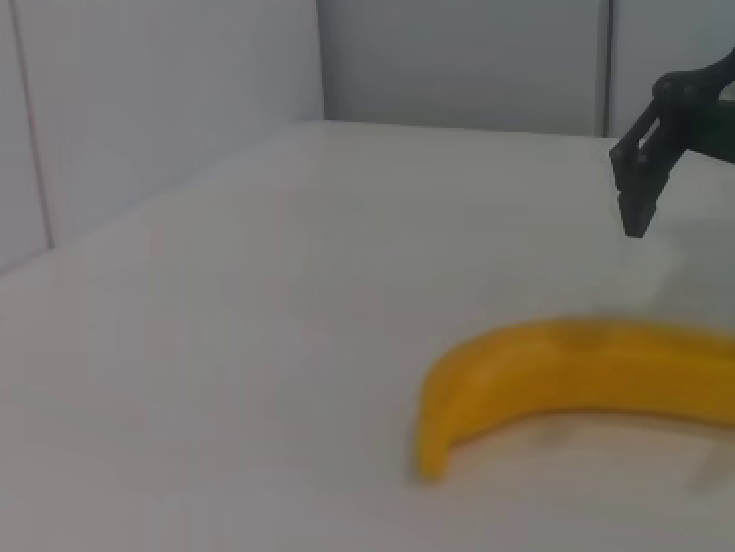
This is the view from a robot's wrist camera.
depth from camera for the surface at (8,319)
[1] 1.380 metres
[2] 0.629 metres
[2] 0.629 metres
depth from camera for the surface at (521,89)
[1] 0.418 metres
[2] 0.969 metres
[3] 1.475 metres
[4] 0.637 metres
[2] 0.969 metres
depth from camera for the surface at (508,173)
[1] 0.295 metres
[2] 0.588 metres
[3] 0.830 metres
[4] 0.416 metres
[3] 0.830 metres
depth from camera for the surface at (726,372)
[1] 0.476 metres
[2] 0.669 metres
[1] 0.476 metres
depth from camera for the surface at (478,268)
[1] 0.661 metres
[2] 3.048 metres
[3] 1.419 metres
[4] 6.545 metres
[1] 0.661 metres
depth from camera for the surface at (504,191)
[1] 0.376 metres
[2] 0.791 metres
[2] 0.791 metres
